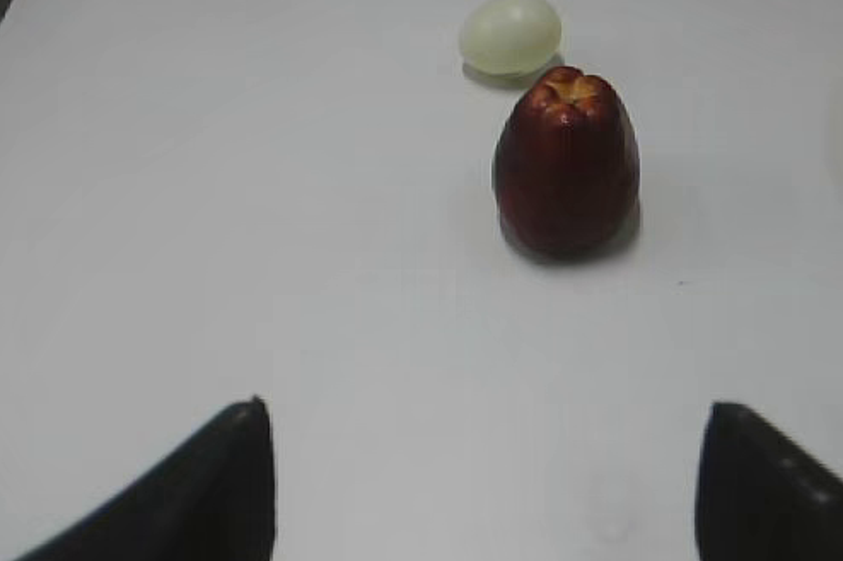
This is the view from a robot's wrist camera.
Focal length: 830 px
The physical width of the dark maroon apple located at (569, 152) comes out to 0.07 meters.
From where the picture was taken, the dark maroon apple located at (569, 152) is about 0.37 meters away.
